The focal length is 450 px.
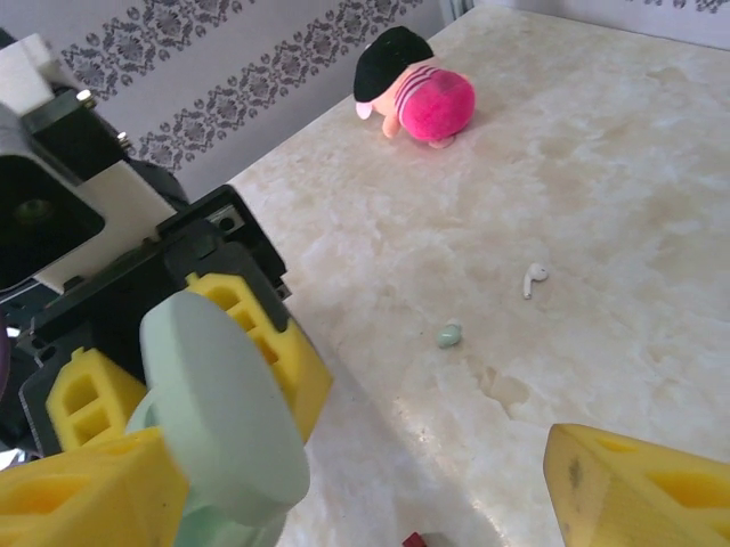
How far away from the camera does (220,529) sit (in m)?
0.099

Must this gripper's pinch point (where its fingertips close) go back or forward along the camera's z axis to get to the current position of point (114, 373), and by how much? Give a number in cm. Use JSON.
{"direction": "forward", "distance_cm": 5.5}

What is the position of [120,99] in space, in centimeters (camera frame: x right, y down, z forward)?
(-33.6, -23.7, 60.0)

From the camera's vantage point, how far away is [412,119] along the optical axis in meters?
0.528

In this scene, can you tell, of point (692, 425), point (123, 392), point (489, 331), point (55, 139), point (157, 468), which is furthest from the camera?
point (489, 331)

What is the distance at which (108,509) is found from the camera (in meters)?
0.066

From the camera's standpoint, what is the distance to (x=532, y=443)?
31.5 cm

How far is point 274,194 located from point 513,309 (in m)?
0.374

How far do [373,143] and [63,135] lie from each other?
0.508 metres

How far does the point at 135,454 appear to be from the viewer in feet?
0.250

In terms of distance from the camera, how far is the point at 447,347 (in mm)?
383

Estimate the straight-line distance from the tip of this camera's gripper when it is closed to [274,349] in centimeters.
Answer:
5.0

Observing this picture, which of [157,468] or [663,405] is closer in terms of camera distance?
[157,468]

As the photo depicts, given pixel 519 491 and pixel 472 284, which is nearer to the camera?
pixel 519 491

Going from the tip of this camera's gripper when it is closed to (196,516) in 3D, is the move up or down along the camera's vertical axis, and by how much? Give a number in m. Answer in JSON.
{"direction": "down", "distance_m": 0.019}

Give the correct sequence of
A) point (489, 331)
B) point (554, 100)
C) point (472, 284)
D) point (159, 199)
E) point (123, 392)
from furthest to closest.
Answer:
point (554, 100)
point (472, 284)
point (489, 331)
point (159, 199)
point (123, 392)

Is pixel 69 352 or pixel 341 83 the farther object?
pixel 341 83

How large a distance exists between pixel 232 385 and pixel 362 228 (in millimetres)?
422

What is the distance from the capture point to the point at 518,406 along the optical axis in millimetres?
334

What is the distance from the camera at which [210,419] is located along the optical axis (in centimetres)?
8.4

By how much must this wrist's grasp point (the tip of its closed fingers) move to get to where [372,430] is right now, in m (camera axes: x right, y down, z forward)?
(0.003, 0.093, 0.271)

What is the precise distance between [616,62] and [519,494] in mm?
495

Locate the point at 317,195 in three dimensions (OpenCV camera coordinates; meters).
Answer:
(-0.064, -0.101, 0.579)

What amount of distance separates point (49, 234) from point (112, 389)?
0.051 metres

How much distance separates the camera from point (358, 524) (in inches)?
12.83

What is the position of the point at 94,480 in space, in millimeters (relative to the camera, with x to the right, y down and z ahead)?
(-42, 32, 68)

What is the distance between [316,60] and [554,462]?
732mm
